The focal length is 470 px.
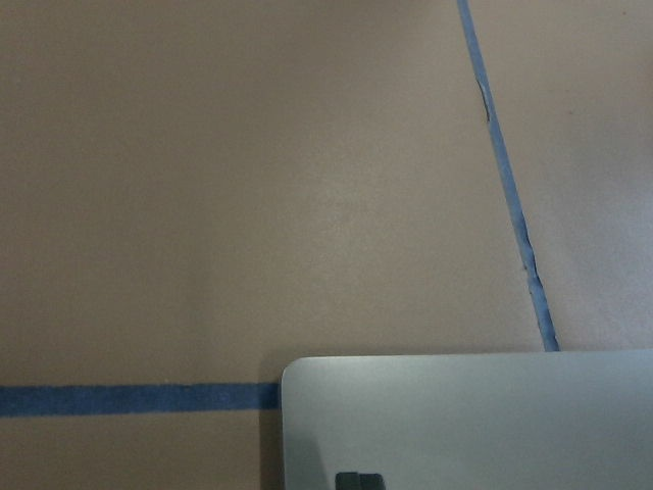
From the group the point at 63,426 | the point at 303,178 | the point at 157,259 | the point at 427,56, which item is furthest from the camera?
the point at 427,56

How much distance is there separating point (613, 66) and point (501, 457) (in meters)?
0.338

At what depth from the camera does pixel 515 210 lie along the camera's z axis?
10.97 inches

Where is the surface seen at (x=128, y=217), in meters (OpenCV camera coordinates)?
(-0.083, -0.012, 0.199)

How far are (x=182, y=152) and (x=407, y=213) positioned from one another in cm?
11.7

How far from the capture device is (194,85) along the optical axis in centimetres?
23.7

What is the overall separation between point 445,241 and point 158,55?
174 millimetres

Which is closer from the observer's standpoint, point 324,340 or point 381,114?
point 324,340

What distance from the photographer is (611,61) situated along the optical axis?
386 millimetres

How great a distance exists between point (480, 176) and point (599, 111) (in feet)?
0.473

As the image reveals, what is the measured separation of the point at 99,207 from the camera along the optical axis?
0.196 meters

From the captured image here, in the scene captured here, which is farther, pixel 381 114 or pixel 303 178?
pixel 381 114

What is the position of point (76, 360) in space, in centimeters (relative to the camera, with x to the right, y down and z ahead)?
(-9.1, 4.1, 17.1)

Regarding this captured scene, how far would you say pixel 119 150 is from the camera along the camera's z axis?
0.209 meters

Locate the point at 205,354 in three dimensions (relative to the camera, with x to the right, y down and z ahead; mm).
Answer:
(-48, 42, 187)

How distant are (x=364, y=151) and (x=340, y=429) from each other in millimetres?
143

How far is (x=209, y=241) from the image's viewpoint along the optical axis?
20.7cm

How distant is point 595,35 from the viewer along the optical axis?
1.296 feet

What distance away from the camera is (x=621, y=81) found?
14.96 inches

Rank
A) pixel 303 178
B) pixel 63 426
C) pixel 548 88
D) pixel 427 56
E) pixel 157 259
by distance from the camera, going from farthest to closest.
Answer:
pixel 548 88 → pixel 427 56 → pixel 303 178 → pixel 157 259 → pixel 63 426

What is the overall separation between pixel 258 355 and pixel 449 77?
21.9 cm

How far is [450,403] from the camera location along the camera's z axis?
20.7 centimetres

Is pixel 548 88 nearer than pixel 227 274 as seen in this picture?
No
